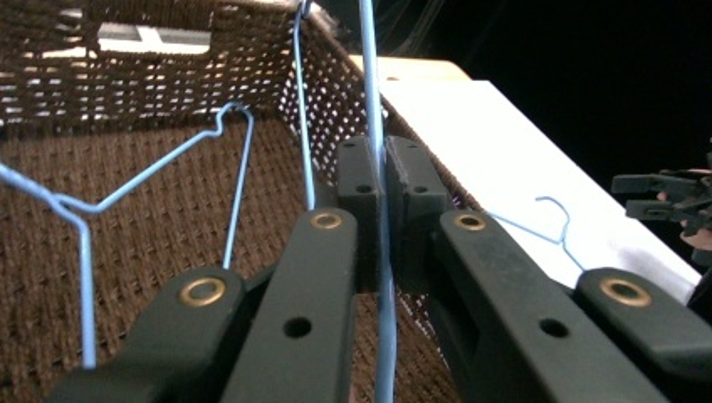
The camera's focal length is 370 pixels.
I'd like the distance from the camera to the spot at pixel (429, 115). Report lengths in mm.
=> Somewhere near 561 millimetres.
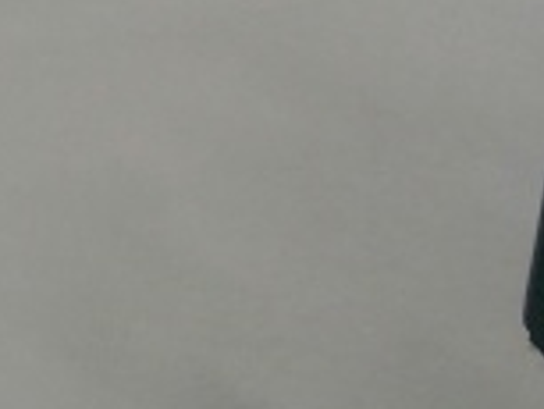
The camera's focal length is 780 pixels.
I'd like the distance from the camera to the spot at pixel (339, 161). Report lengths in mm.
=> Somewhere near 206 millimetres.
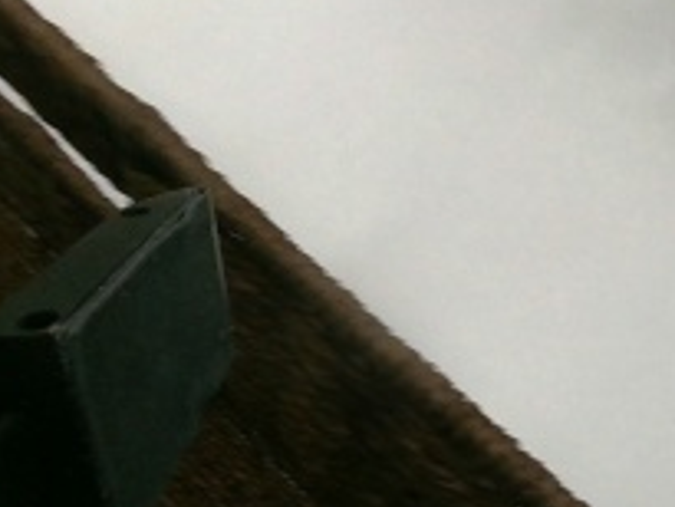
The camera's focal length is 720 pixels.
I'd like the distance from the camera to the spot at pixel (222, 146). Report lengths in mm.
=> Somewhere near 303 millimetres.
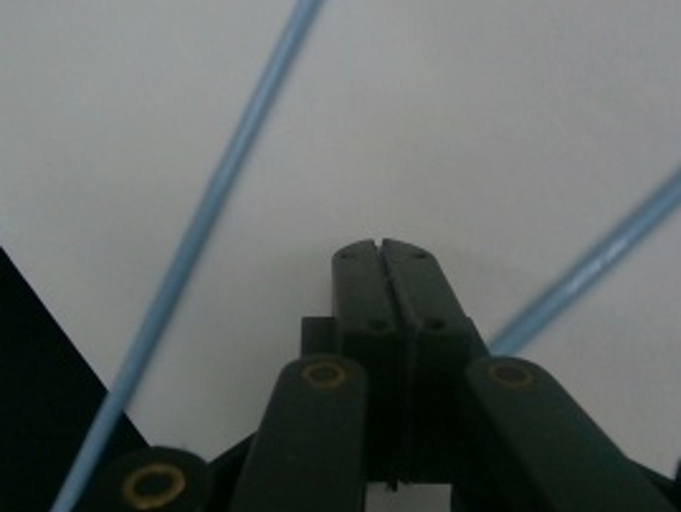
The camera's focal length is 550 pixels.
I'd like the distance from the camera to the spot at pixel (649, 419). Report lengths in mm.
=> Somewhere near 103 millimetres.
